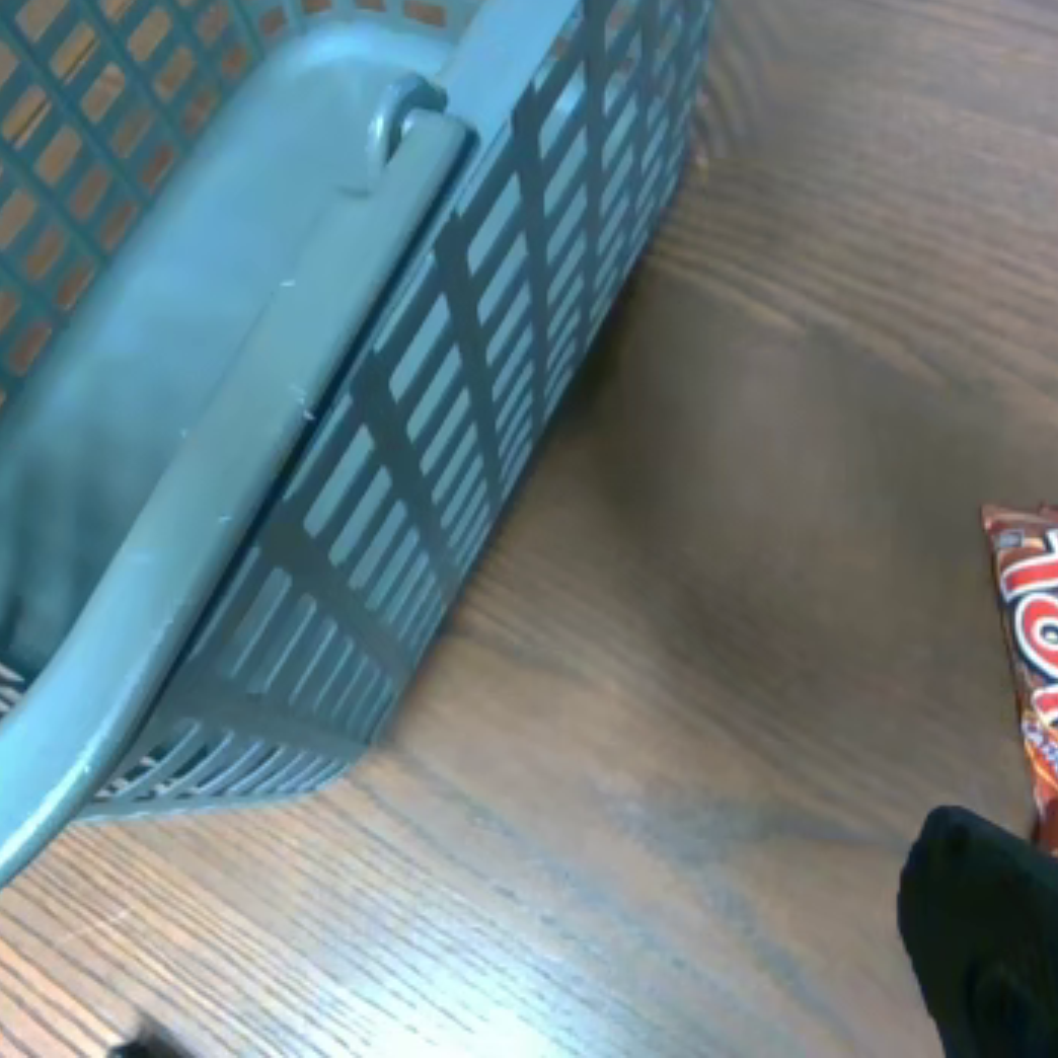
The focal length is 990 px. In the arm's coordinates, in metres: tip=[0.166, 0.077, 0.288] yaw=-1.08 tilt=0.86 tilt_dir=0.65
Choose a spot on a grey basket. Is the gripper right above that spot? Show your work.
Grey basket: at (28, 293)
Spot straight below the gripper: (564, 906)
Error right in the picture ≈ -0.224 m
Error up in the picture ≈ 0.253 m
Picture right, in the arm's axes = (cos(yaw), sin(yaw)) = (cos(-1.08), sin(-1.08)) = (0.471, -0.882)
Picture up, in the arm's axes = (-sin(yaw), cos(yaw)) = (0.882, 0.471)
Move = error right · picture right + error up · picture up = -0.224 · (0.471, -0.882) + 0.253 · (0.882, 0.471) = (0.118, 0.317) m
Target = tip + move = (0.166, 0.077) + (0.118, 0.317) = (0.284, 0.394) m
Distance to move = √(0.118² + 0.317²) = 0.338 m
Lined up (within 0.02 m)? 0.338 ≥ 0.02, so no
